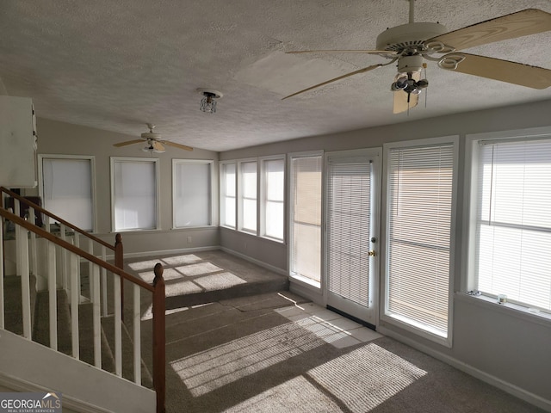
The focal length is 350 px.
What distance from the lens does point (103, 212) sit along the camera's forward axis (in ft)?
22.2

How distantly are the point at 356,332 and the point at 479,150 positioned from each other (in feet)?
7.93

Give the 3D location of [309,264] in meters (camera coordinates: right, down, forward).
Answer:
(0.53, 0.90, 5.34)

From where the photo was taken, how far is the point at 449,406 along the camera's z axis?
2750 mm

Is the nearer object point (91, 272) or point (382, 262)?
point (91, 272)

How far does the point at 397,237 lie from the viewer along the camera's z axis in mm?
3904

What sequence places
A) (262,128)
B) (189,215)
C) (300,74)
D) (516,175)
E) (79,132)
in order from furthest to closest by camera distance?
(189,215) → (79,132) → (262,128) → (516,175) → (300,74)

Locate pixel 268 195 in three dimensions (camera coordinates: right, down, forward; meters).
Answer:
(-0.13, -0.20, 6.37)

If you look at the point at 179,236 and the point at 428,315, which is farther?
the point at 179,236

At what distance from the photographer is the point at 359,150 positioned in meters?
4.31

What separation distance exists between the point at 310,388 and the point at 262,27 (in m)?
2.82

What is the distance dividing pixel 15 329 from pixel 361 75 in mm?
2925

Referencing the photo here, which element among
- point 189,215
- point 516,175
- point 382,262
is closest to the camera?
point 516,175

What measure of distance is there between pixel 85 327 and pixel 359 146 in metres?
3.53

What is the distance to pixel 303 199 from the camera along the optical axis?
5.39 metres

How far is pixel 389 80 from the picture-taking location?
8.55 feet

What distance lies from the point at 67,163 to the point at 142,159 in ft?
4.36

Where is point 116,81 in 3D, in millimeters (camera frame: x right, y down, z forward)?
(-1544, -1217, 3361)

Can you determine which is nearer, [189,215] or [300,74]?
[300,74]

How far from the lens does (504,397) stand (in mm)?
2883

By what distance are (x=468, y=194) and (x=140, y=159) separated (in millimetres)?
6051

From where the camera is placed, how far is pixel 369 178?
4176mm

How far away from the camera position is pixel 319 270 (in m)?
5.14
